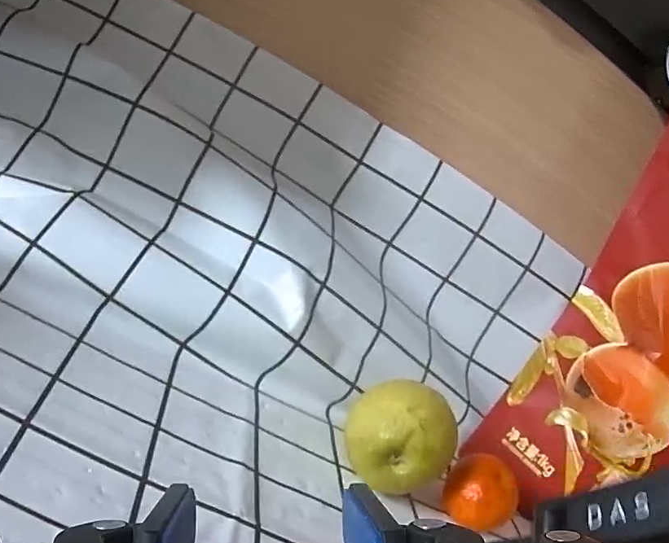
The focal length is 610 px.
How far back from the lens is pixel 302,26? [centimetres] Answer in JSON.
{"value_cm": 37.3}
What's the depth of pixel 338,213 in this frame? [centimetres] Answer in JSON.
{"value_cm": 40.4}
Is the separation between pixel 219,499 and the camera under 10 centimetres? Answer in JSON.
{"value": false}
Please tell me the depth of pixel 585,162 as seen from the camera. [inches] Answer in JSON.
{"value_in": 16.4}
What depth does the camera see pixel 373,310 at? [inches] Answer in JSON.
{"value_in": 14.5}
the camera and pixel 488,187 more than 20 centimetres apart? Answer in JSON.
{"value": true}
